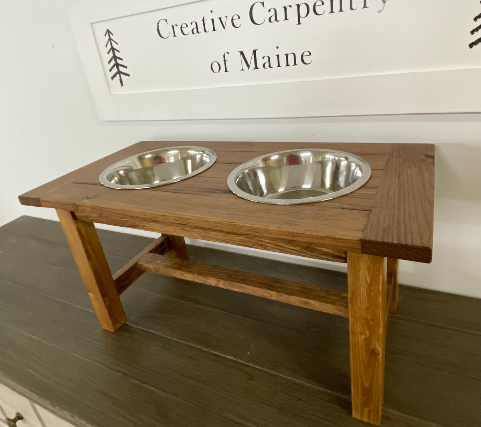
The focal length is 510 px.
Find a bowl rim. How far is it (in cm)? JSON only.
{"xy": [305, 199], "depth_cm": 63.1}
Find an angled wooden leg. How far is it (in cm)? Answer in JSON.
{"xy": [93, 270], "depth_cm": 80.8}
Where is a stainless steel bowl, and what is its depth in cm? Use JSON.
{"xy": [299, 176], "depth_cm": 78.1}
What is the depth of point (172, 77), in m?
0.91
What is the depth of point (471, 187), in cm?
76.7
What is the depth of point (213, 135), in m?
0.95
